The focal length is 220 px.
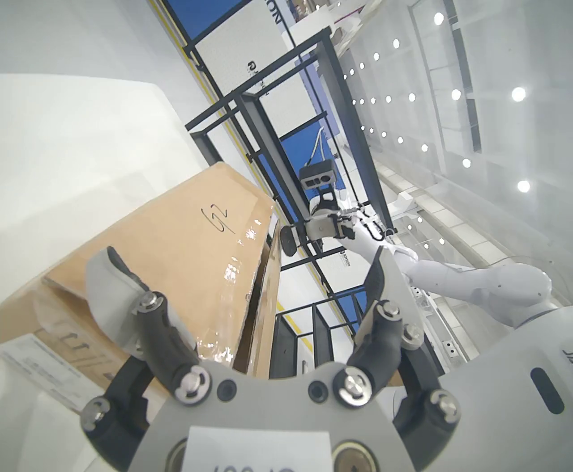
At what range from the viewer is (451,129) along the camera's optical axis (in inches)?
163.38

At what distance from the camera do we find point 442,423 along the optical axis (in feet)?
0.18

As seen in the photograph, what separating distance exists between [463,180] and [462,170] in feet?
0.79

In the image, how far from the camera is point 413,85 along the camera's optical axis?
13.675 ft

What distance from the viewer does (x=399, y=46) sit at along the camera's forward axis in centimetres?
399.4

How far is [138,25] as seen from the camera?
173.1 centimetres

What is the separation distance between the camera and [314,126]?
2.67 metres

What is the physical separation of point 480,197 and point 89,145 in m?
6.50

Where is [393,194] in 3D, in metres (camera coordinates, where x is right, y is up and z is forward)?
(3.055, 1.174, 5.404)

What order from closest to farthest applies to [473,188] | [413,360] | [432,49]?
1. [413,360]
2. [432,49]
3. [473,188]

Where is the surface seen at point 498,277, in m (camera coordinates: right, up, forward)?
(0.508, -0.084, 0.453)

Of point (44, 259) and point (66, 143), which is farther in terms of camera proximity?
point (66, 143)

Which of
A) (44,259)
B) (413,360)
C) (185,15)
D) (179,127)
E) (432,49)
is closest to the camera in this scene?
(413,360)

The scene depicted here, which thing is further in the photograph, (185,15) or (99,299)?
(185,15)

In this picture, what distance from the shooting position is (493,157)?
4.04 metres

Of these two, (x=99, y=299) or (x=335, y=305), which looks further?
(x=335, y=305)

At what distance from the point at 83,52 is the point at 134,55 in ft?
1.79

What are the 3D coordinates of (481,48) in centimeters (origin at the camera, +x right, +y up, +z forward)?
(354.9, 328.6, 318.1)

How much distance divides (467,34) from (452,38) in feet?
0.79

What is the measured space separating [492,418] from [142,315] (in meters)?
0.54

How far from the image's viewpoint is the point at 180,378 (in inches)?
2.40

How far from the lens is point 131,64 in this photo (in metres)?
1.49

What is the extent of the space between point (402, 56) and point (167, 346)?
609.2 centimetres
